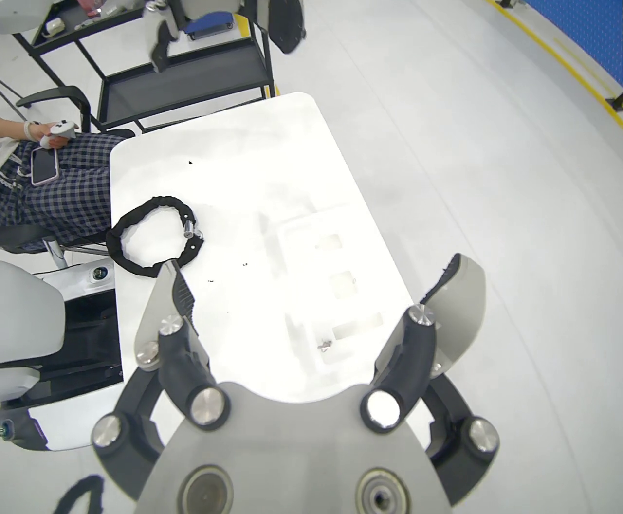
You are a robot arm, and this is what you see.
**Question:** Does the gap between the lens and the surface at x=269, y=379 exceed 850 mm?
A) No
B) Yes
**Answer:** A

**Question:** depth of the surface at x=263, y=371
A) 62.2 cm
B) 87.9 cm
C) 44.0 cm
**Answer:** C

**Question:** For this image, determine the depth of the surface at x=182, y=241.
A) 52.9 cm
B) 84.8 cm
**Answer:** A

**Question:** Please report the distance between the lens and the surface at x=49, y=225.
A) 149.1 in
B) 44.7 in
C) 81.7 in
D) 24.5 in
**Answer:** D

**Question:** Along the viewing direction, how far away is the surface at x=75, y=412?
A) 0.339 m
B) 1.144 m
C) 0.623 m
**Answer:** C

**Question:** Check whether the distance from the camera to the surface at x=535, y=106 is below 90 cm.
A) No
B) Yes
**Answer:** A

